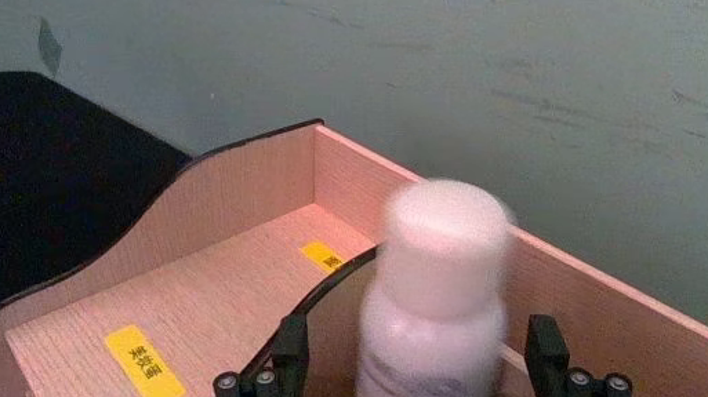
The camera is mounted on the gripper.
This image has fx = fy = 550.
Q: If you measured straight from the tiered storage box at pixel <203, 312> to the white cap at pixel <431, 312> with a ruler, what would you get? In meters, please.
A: approx 0.152 meters
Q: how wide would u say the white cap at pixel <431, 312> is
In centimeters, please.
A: Maybe 3.2 centimeters.
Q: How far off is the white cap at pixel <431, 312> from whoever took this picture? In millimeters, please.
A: It's about 144 millimeters away.
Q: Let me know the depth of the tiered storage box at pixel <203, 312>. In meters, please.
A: Its depth is about 0.256 meters.
